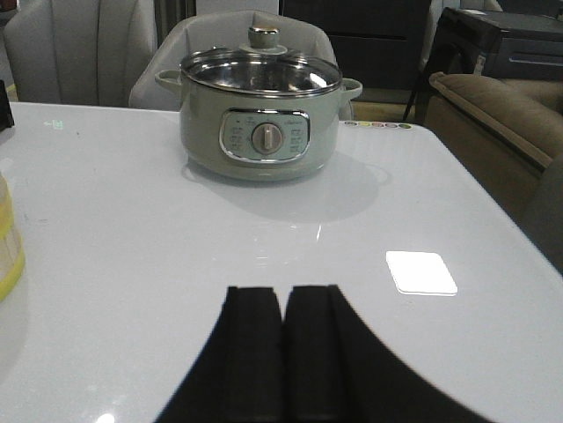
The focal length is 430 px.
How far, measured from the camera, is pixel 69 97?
1.47 metres

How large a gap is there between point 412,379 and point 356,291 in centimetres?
37.7

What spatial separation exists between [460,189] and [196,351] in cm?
48.4

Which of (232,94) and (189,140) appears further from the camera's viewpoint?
(189,140)

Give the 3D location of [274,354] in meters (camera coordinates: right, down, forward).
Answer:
(-0.001, 0.032, 0.092)

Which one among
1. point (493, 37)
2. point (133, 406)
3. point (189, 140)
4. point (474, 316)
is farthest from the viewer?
point (493, 37)

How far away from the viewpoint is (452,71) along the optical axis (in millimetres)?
1898

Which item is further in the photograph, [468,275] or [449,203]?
[449,203]

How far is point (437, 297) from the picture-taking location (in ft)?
1.49

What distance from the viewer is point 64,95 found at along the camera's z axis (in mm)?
1469

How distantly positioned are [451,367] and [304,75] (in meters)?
0.42

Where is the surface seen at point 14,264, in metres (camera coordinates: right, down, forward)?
(-0.256, 0.061, 0.424)

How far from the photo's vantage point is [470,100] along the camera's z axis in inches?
55.96

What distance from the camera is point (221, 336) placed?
95 mm

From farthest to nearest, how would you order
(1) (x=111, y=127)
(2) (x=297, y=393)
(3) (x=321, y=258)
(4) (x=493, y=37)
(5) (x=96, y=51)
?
(4) (x=493, y=37), (5) (x=96, y=51), (1) (x=111, y=127), (3) (x=321, y=258), (2) (x=297, y=393)

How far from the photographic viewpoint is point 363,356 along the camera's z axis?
3.38 inches

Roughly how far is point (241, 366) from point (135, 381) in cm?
29.9

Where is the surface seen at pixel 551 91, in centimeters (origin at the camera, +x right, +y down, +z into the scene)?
(97.1, -39.2, 155.8)

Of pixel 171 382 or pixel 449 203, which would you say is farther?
pixel 449 203

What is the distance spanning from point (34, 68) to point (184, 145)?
3.395 ft

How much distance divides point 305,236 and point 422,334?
174 mm

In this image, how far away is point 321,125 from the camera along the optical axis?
59.9cm

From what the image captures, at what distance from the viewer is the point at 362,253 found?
19.86 inches
